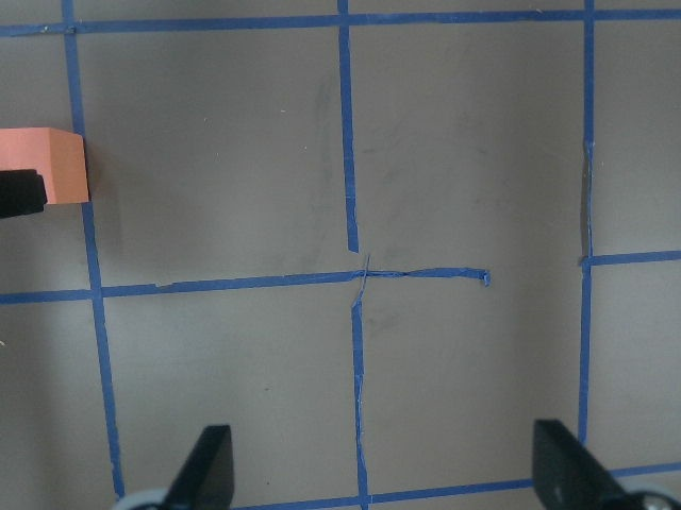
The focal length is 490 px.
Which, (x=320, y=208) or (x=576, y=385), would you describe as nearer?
(x=320, y=208)

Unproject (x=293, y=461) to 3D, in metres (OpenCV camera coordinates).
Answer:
(-0.050, 0.210, 0.505)

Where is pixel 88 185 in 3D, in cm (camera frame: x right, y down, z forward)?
(-23.2, -6.6, 45.2)

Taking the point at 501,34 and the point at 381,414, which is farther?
the point at 381,414

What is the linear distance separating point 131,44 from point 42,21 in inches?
3.06

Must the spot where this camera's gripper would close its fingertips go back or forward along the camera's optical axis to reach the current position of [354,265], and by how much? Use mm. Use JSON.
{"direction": "forward", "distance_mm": 322}

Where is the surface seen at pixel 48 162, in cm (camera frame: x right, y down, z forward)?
(-23.2, -7.5, 38.9)

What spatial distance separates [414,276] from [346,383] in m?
0.127

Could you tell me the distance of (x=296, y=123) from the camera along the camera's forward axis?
460 millimetres

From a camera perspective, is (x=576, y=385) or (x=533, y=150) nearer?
(x=533, y=150)

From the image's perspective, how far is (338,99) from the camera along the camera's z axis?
0.460 m

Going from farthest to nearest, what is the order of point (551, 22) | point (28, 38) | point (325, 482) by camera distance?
1. point (325, 482)
2. point (551, 22)
3. point (28, 38)

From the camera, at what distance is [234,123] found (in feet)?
1.493

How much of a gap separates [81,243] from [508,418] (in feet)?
1.505

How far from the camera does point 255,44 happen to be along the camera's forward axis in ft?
1.466

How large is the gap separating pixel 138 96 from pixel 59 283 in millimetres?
189

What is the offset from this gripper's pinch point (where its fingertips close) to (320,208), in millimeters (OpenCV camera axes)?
(-32, -104, 312)

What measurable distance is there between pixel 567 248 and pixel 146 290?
1.368ft

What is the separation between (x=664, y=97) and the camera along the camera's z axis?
486 millimetres

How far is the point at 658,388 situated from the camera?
0.529 metres

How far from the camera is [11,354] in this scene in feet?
1.528

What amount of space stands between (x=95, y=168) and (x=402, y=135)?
286 millimetres

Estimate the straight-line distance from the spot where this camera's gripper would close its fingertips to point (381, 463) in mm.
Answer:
388

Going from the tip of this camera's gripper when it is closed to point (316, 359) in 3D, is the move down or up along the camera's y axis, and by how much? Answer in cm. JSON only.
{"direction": "down", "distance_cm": 4.5}

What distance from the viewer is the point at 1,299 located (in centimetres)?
45.8

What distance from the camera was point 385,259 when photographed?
485 mm

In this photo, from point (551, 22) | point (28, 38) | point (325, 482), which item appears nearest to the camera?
point (28, 38)
